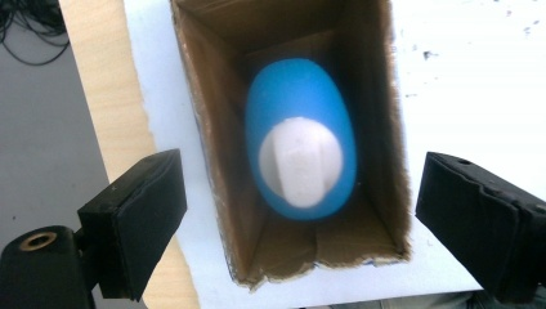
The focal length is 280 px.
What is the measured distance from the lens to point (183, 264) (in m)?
0.348

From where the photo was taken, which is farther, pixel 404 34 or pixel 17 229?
pixel 17 229

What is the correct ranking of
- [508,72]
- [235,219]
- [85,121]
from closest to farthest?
[235,219]
[508,72]
[85,121]

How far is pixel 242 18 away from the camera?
6.99 inches

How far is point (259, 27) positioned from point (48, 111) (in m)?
1.230

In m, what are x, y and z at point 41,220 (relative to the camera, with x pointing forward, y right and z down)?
(1.152, -0.962, 0.274)

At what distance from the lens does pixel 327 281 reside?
0.320 metres

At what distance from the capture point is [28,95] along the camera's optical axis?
42.55 inches

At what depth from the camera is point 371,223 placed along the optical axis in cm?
17.5

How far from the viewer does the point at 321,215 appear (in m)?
0.140

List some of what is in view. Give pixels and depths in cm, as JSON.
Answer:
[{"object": "blue bottle", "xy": [300, 151], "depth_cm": 10.2}]

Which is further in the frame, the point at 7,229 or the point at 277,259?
the point at 7,229

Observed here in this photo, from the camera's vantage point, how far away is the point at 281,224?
0.705ft

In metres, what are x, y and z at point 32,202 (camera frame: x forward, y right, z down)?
(1.147, -0.995, 0.198)

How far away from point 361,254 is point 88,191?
4.056 feet

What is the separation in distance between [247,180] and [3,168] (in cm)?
144.5

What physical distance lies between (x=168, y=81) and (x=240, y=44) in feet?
0.387

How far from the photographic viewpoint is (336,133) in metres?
0.125
